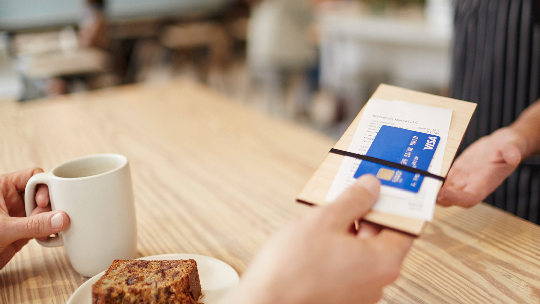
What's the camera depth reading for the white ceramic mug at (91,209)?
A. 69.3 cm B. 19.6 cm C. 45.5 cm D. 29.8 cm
C.
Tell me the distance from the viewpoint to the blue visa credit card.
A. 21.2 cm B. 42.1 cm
B.
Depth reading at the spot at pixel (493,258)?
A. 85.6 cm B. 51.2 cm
B.
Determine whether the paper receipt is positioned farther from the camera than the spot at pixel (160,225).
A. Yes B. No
B.
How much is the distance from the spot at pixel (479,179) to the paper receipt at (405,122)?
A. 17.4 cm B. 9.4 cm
A.
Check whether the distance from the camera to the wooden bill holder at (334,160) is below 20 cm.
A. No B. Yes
A.
